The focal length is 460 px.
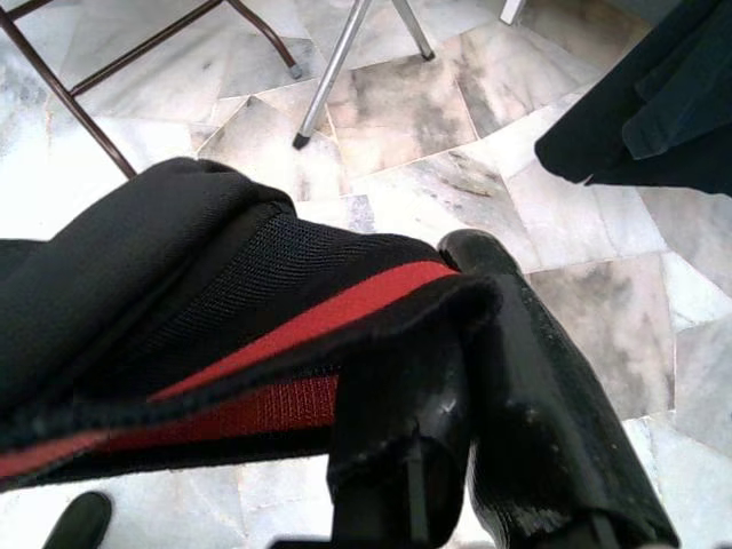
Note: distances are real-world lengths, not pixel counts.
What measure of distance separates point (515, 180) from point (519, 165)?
0.152 feet

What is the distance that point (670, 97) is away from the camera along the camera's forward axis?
1.838ft

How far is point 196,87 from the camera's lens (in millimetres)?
1078

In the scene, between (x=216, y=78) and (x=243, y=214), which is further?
(x=216, y=78)

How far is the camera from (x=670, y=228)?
1.041 m

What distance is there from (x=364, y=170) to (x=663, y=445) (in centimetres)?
80.0

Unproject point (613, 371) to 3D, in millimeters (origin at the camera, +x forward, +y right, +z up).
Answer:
(900, 477, -199)

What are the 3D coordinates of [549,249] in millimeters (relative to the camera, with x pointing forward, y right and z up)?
(987, 386, 41)

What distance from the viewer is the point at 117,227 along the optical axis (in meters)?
0.078

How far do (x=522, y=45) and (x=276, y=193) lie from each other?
1389mm

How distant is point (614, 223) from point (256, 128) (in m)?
0.834

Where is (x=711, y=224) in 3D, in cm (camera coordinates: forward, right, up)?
(105.5, 78.4, 10.2)

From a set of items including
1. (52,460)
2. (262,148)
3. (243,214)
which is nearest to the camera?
(52,460)

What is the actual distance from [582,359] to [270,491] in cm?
79.3

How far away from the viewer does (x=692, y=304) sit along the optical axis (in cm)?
97.1

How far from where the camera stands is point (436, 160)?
1060 mm

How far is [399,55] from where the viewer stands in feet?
3.953

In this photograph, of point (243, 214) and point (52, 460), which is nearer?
point (52, 460)

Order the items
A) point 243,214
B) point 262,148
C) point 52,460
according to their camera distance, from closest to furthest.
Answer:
point 52,460, point 243,214, point 262,148

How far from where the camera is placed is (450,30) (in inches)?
50.00

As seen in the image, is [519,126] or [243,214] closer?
[243,214]

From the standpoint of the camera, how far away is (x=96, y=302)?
0.223ft

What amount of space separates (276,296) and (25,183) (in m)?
1.113
